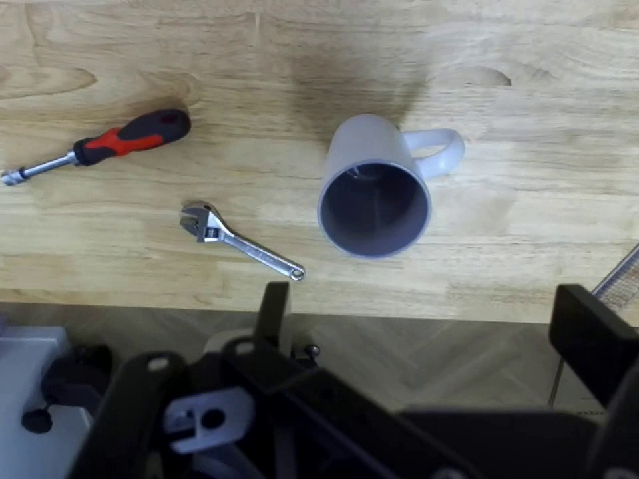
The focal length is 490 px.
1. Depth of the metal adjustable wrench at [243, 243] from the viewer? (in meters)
It's about 0.521 m away.
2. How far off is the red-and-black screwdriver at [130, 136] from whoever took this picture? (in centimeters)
Close to 44.1 cm.
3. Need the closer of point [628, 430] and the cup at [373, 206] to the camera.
Point [628, 430], it seems.
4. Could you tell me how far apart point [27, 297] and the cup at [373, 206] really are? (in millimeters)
Straight line: 427 mm.
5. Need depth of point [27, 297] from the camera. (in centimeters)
58.2 cm, roughly.
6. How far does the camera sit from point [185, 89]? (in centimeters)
44.5 cm.
